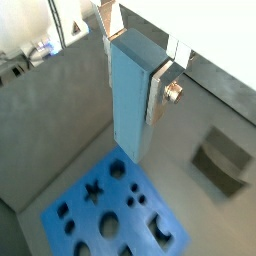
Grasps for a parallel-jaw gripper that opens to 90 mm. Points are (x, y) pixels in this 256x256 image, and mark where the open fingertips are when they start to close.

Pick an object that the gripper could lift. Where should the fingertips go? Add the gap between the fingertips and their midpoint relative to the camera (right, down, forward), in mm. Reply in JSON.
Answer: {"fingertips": [[222, 165], [222, 193]], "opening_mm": 59, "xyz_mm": [244, 94, 389]}

